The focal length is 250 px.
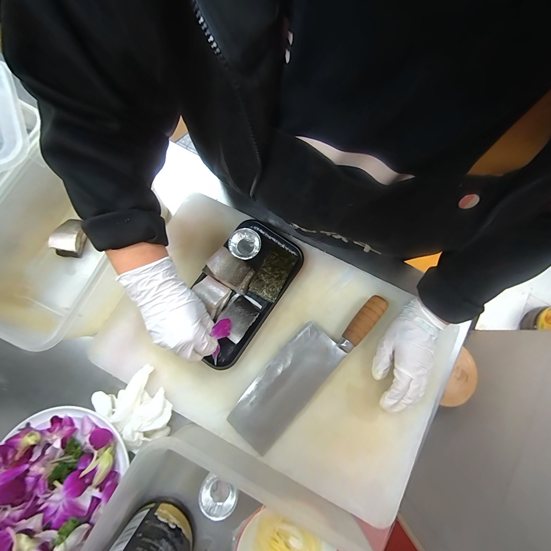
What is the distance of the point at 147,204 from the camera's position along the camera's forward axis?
29.7 centimetres

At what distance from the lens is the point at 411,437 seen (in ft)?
1.277

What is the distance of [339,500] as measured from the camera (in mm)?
370

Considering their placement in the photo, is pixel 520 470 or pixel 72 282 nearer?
pixel 72 282

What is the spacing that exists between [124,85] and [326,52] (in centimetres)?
17.8

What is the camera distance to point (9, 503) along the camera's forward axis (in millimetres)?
315

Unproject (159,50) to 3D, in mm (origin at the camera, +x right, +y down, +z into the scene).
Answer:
(-89, -174, 192)

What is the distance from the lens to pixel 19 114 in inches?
16.02

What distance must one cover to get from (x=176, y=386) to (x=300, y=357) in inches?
8.05

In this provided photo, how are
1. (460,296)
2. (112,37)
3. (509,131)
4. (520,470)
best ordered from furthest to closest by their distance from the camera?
(520,470) → (460,296) → (112,37) → (509,131)

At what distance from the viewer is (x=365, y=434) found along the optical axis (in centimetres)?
39.2

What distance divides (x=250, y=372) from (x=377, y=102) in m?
0.381

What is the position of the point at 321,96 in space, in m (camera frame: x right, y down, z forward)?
(0.032, -0.126, 0.175)

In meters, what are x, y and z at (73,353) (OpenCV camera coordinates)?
(-0.347, 0.135, 0.427)

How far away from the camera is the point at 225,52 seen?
153 millimetres

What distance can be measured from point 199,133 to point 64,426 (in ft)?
1.465

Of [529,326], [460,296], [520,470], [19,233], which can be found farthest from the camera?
[529,326]

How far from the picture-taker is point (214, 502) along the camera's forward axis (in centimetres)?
36.3

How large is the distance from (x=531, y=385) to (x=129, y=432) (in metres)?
1.214

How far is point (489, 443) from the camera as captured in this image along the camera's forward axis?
2.884 feet

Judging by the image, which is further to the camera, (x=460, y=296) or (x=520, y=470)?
(x=520, y=470)

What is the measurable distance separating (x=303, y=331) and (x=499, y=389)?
1037mm

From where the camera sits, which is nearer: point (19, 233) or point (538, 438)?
point (19, 233)
